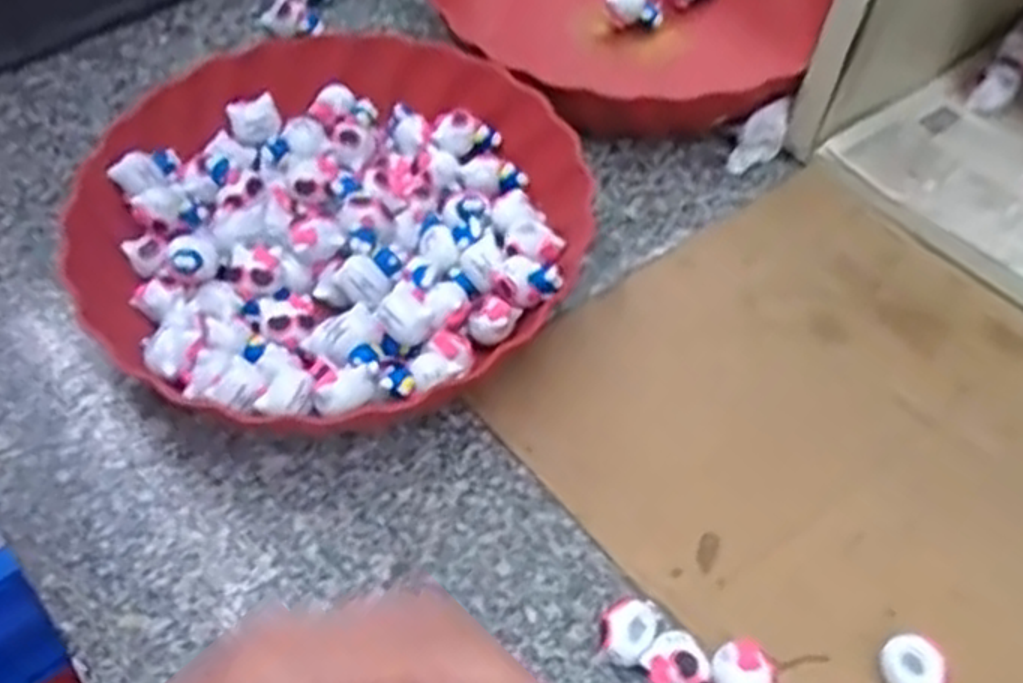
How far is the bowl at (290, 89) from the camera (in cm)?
49.5
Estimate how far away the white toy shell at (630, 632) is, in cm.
39.6
